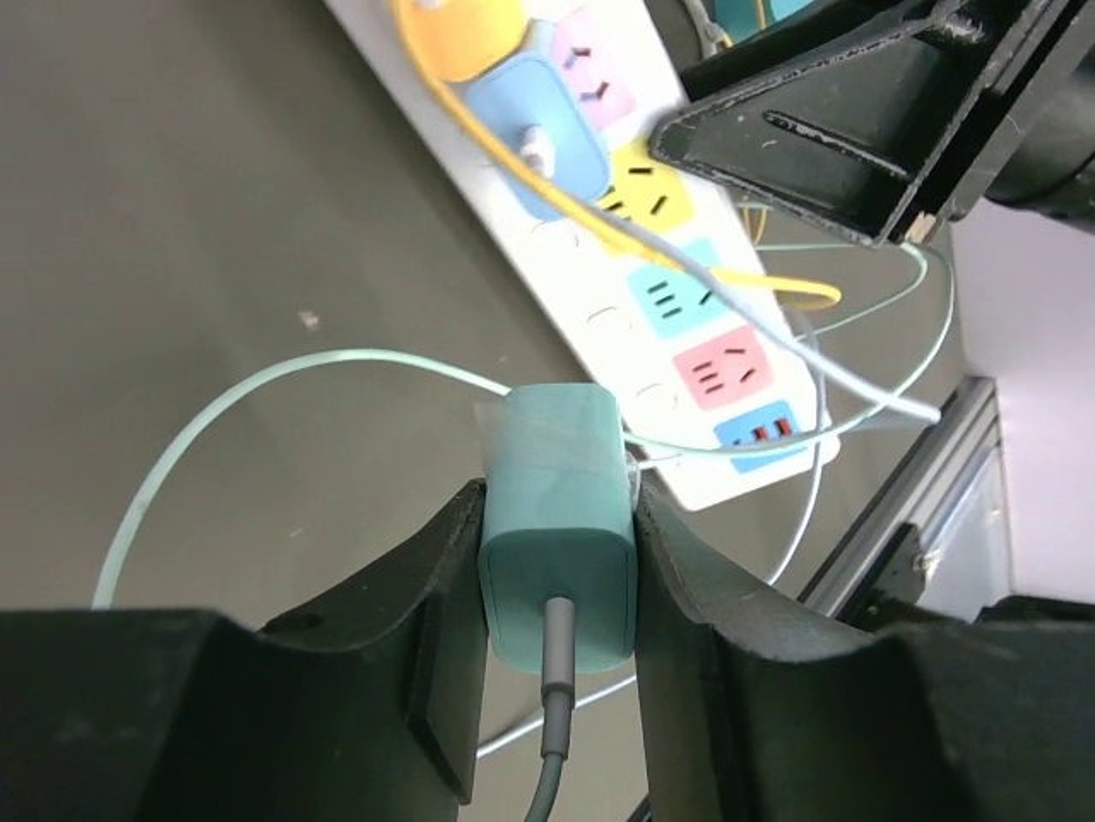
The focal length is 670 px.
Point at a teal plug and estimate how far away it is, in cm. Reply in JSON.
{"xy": [556, 518], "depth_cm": 11.6}
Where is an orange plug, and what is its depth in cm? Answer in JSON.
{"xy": [466, 35], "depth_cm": 17.1}
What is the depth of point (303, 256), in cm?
21.1
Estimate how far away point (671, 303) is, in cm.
25.1
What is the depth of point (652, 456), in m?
0.299
